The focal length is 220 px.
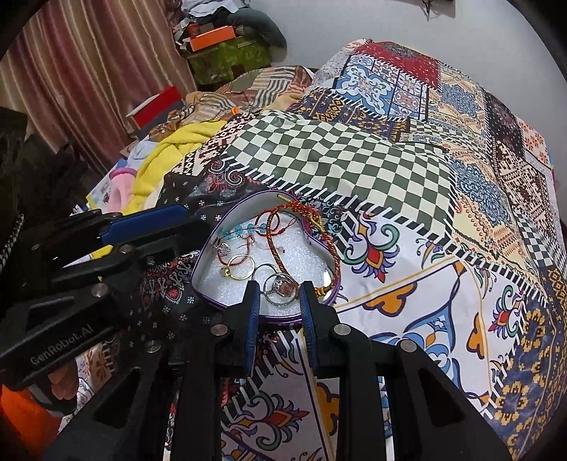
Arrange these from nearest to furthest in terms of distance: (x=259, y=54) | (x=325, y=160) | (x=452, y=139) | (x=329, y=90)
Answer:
1. (x=325, y=160)
2. (x=452, y=139)
3. (x=329, y=90)
4. (x=259, y=54)

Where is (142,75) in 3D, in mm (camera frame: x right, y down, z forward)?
(-960, -1145, 1041)

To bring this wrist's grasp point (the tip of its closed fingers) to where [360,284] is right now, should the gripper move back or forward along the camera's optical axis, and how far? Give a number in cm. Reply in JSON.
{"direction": "forward", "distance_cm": 2.1}

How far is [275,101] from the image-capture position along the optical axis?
456 millimetres

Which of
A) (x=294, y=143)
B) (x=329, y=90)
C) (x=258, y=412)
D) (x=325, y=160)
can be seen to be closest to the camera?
(x=258, y=412)

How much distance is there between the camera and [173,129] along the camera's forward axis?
0.63 meters

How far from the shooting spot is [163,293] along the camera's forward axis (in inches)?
6.46

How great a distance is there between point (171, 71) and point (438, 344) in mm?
1860

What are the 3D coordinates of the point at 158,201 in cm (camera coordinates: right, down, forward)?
(-15.5, -4.4, 25.9)

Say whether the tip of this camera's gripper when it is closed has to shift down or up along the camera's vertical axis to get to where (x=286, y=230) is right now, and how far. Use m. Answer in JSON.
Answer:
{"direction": "up", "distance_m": 0.040}

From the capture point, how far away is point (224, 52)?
0.97m

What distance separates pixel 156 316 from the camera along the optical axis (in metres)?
0.15

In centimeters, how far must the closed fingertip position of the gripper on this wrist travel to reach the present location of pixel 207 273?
5.6

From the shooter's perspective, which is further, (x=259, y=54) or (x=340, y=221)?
(x=259, y=54)

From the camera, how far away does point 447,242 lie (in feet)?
0.44

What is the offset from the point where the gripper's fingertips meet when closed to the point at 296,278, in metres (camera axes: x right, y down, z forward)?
(0.013, -0.007, 0.016)

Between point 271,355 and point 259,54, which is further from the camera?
point 259,54

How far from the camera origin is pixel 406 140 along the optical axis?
0.864 ft

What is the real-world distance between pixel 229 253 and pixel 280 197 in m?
0.06

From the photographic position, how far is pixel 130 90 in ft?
3.45

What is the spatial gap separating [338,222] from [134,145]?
47.20 inches

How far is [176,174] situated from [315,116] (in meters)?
0.25

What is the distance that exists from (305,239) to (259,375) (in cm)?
10.5

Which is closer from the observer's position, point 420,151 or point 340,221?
point 340,221

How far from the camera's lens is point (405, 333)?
126mm

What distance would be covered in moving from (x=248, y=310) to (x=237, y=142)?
196 millimetres

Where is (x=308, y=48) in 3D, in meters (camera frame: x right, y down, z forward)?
(0.218, -1.260, 1.075)
